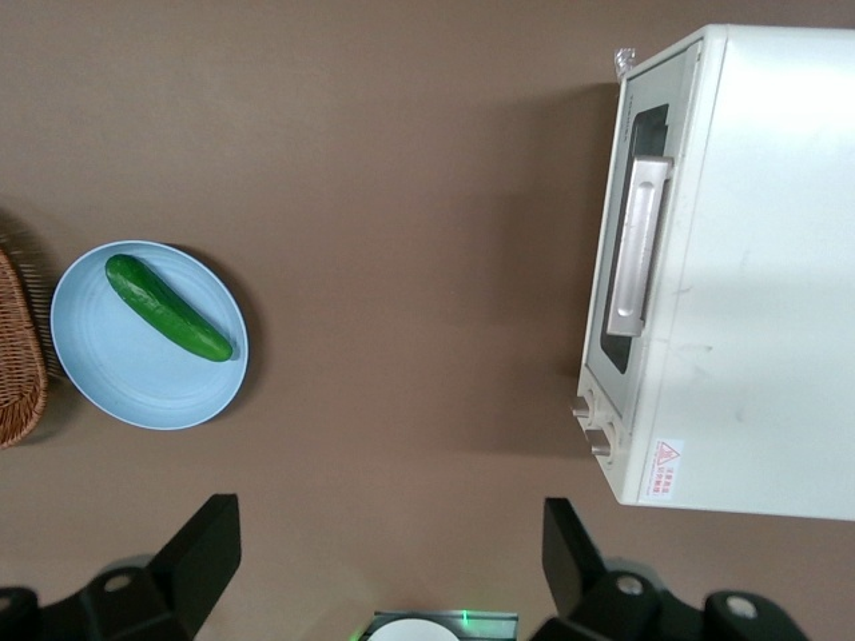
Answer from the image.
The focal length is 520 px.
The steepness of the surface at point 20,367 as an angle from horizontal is 6 deg.
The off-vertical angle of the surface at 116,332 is 89 deg.
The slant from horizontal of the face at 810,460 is 1 deg.
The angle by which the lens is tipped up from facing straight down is 17 deg.
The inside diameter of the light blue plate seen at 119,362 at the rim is 0.21 m.
